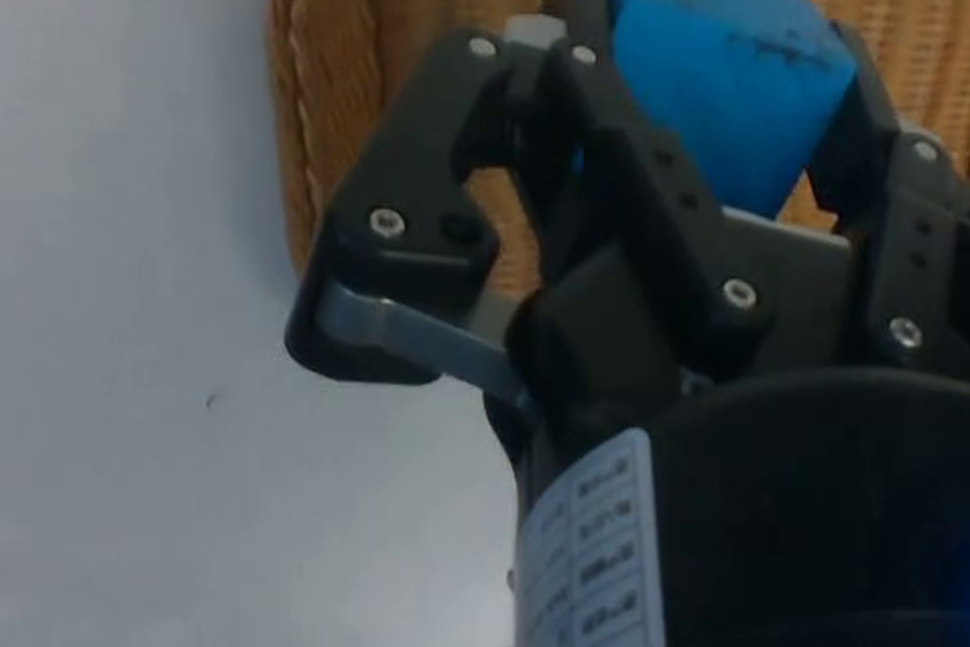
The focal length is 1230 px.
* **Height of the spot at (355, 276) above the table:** 30.0 centimetres
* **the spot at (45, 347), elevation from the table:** 0.0 centimetres
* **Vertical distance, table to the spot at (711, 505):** 34.4 centimetres
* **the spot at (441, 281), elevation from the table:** 29.9 centimetres
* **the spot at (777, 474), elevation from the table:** 34.1 centimetres
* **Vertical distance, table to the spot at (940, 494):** 34.3 centimetres
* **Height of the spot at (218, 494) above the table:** 0.0 centimetres
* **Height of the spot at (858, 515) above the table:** 34.5 centimetres
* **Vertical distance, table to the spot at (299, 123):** 6.2 centimetres
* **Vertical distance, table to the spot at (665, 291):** 30.6 centimetres
